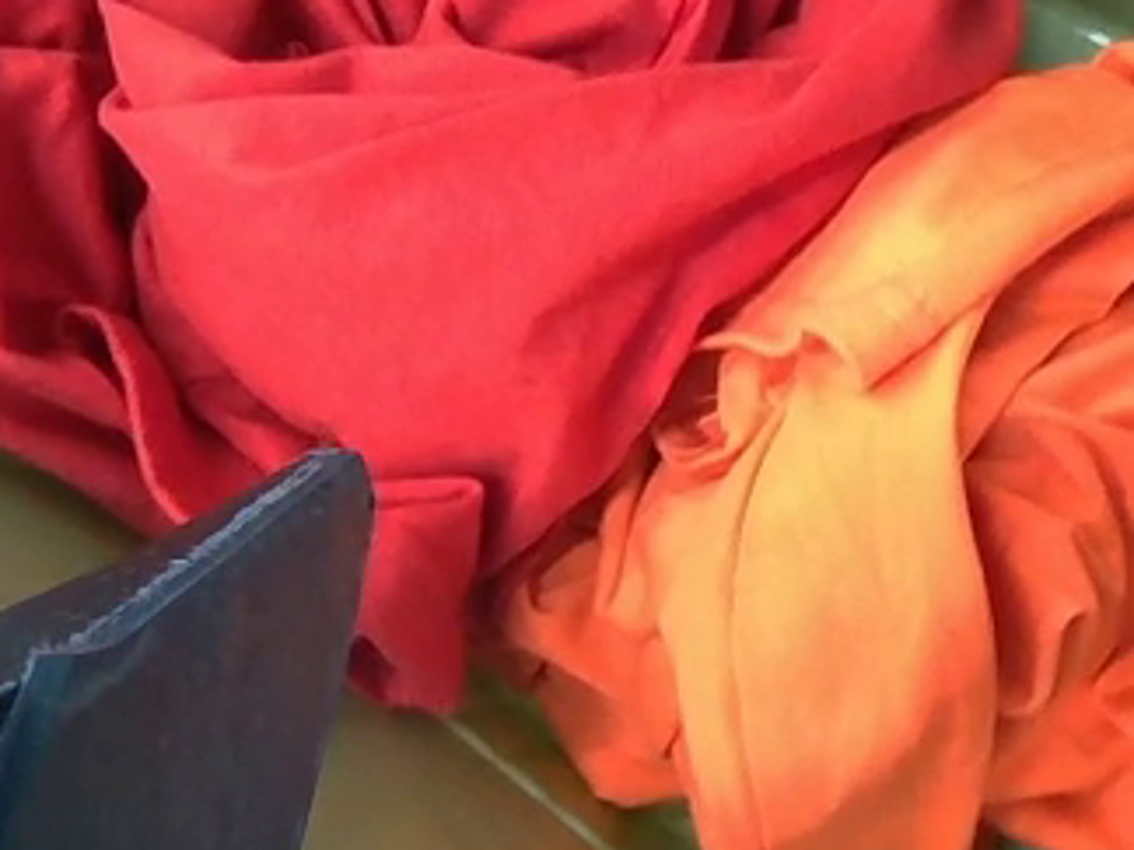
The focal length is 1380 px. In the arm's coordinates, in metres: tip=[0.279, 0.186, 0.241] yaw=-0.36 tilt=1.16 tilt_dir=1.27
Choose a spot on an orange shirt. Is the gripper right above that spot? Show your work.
Orange shirt: pixel (852, 624)
Where the gripper would land: (844, 574)
Gap right in the picture ≈ 0.001 m
Gap up in the picture ≈ -0.009 m
Picture right, in the arm's axes = (cos(yaw), sin(yaw)) = (cos(-0.36), sin(-0.36)) = (0.936, -0.352)
Picture up, in the arm's axes = (-sin(yaw), cos(yaw)) = (0.352, 0.936)
Move = gap right * picture right + gap up * picture up = 0.001 * (0.936, -0.352) + (-0.009) * (0.352, 0.936) = (-0.002, -0.009) m
New position = tip + move = (0.279, 0.186) + (-0.002, -0.009) = (0.277, 0.177) m
Distance to move = sqrt((-0.002)^2 + (-0.009)^2) = 0.009 m
Lined up (within 0.02 m)? 0.009 < 0.02, so yes
